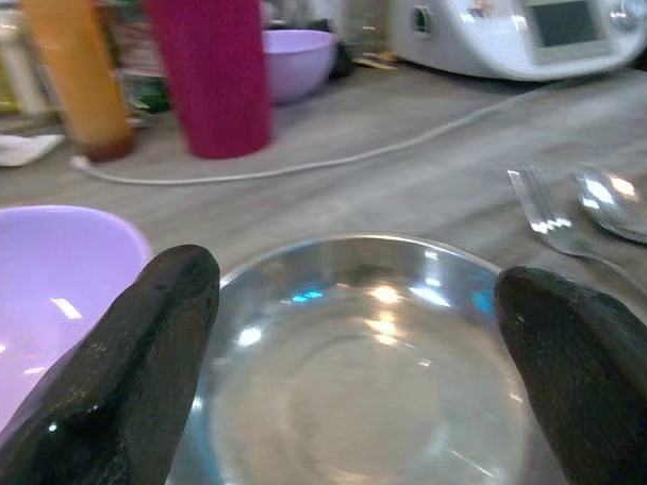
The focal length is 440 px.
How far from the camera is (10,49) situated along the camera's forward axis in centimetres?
45.3

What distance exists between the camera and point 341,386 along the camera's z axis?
0.186 meters

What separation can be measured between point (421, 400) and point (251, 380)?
0.072 m

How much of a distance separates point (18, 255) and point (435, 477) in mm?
200

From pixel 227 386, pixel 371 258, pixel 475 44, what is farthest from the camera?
pixel 475 44

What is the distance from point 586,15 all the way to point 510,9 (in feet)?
0.343

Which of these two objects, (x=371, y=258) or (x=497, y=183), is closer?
(x=371, y=258)

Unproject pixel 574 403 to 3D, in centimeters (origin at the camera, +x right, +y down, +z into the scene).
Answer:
(4.3, 2.8, 7.2)

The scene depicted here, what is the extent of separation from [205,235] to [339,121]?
0.734ft

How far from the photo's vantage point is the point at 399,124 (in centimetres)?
44.1

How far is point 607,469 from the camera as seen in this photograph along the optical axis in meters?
0.065

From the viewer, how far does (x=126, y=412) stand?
2.31 inches

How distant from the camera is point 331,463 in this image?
0.524 ft

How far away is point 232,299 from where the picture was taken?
19.9 centimetres

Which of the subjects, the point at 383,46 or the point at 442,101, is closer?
the point at 442,101

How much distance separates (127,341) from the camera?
0.063 m

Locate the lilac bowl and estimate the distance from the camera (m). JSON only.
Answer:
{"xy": [52, 300], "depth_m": 0.196}

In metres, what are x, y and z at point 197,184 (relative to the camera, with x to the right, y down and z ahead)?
(-0.103, -0.047, 0.355)
